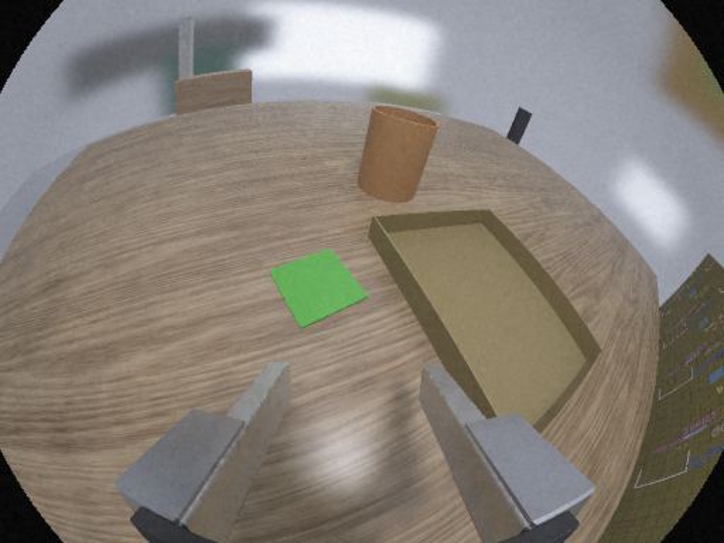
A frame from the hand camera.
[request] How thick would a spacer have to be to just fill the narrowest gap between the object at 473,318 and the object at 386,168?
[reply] About 5.6cm.
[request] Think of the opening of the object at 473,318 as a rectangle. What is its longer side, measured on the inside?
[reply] About 24.0cm.
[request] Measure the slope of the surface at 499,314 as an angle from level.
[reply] About 0 deg.
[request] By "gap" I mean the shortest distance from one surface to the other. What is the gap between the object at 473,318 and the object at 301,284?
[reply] About 3.2cm.
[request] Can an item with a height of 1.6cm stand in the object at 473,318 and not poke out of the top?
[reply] Yes.
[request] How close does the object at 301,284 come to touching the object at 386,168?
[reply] About 12.1cm.
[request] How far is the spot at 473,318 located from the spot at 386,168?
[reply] About 19.9cm.
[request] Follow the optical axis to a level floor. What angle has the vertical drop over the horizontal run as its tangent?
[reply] About 47 deg.
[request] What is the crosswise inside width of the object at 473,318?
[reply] About 18.3cm.
